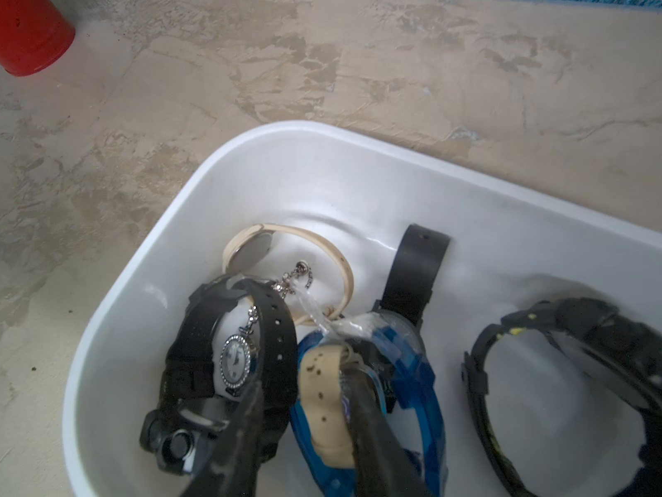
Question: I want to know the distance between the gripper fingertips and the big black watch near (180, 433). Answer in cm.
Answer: 5.5 cm

